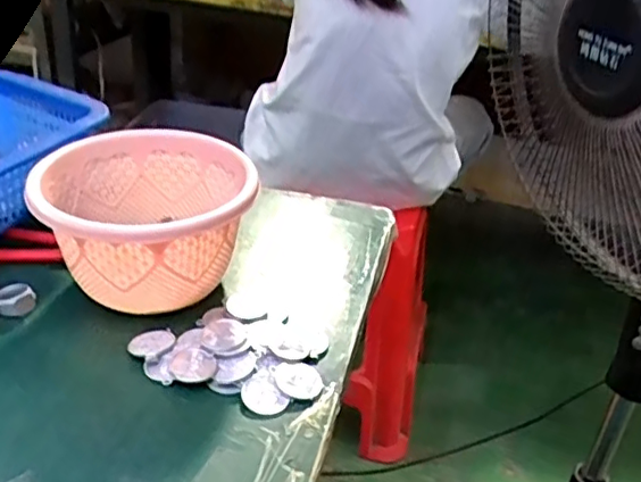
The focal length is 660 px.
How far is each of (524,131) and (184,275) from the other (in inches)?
15.33

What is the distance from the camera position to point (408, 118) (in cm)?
95.0

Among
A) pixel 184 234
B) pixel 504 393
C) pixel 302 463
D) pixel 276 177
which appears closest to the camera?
pixel 302 463

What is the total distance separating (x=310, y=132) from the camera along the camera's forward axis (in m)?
1.007

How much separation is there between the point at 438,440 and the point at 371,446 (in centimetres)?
20.2

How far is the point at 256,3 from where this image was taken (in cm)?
121.2

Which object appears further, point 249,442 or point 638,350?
point 638,350

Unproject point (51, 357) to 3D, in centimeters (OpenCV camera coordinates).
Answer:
(-17.1, 7.4, 42.0)

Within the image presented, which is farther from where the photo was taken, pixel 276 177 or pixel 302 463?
pixel 276 177

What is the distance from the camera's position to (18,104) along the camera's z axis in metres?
0.565

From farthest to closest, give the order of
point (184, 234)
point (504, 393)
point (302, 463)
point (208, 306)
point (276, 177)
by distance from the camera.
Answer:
point (504, 393) → point (276, 177) → point (208, 306) → point (184, 234) → point (302, 463)

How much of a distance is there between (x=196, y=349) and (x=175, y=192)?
152 mm

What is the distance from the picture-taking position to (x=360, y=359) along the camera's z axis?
47.25 inches

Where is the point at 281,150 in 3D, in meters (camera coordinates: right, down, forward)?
(-0.062, -0.144, 1.049)

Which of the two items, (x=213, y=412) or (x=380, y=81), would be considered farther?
(x=380, y=81)

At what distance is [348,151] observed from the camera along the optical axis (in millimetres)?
1017

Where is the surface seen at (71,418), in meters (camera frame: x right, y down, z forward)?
(-0.143, 0.102, 0.378)

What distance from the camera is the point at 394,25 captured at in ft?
2.758

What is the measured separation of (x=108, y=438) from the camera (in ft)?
1.208

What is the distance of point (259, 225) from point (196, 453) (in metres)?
0.270

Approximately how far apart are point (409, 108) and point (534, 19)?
1.384 feet

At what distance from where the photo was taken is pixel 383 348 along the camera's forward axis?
3.925 feet

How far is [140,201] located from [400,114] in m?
0.523
